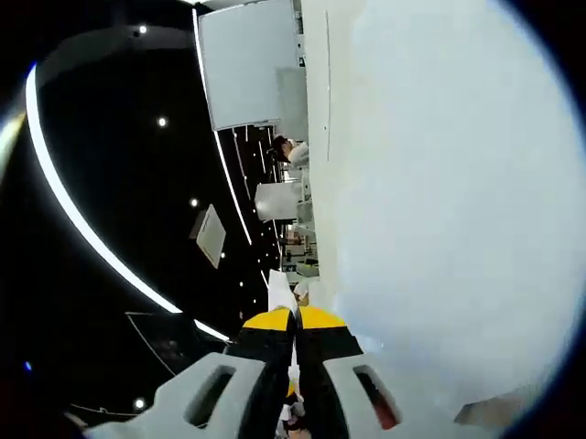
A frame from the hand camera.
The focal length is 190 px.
Could you check which is nearer to the camera, point [363, 247] or point [250, 102]?
Point [363, 247], I think.
Could you check which is nearer to the camera, point [410, 297] or point [374, 241]?
Point [410, 297], I think.
Could you check which is nearer to the camera, point [213, 257] or point [384, 112]?
Point [384, 112], I think.
Q: distance between point [250, 102] and point [196, 238]? Round it.
~273 centimetres
Less than 200 centimetres from the camera: is that where point [196, 238] is?
no
Compute the norm of the vector from point [213, 257] to point [384, 112]. Round it.
Somewhere around 374 centimetres.
Distance, point [374, 241] to point [363, 247]? Round it.
Around 4 centimetres.
